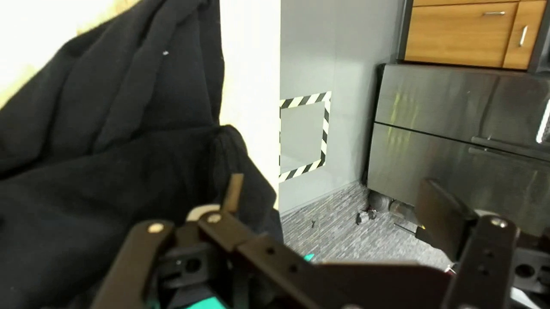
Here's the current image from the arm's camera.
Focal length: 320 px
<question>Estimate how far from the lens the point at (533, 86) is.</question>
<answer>About 1291mm.</answer>
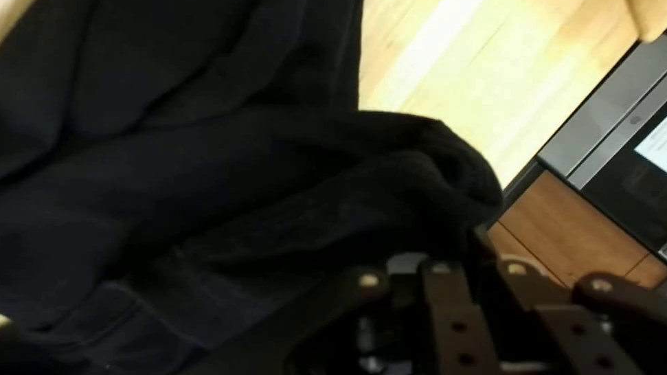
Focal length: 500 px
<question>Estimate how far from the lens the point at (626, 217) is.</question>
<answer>About 1920mm.</answer>
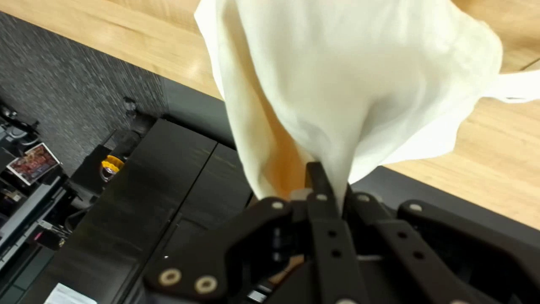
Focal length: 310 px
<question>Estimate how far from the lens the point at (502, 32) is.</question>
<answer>About 233mm.</answer>
